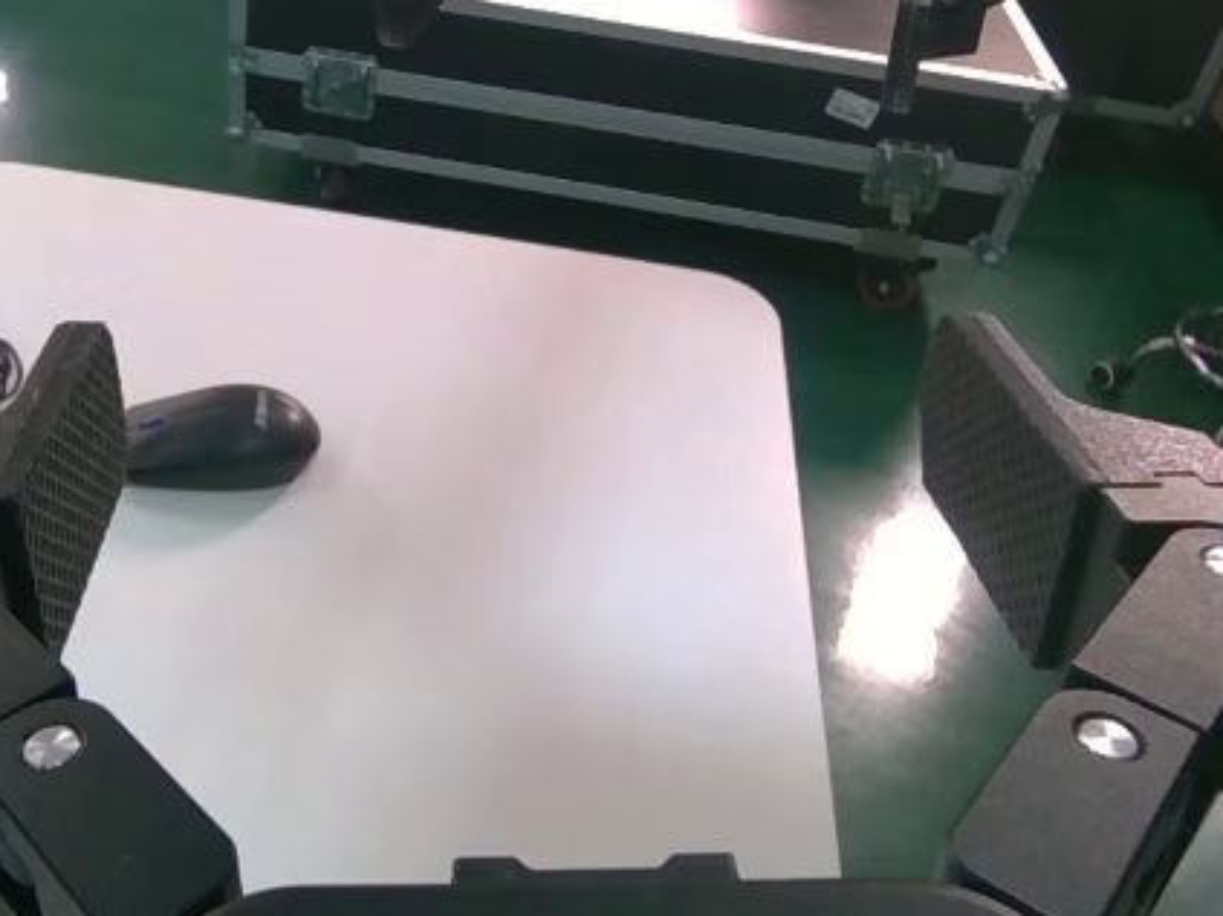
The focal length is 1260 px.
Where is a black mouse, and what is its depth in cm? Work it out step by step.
Pixel: (218, 437)
Opposite edges: (224, 388), (224, 489)
Span in pixels = 489 - 388 = 101 px
Real span ≈ 5.2 cm
Distance = focal length × real span / span in pixels = 1260 × 5.2 / 101 = 64.9 cm
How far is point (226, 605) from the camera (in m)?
0.587
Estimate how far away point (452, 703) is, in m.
0.553
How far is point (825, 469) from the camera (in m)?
1.855
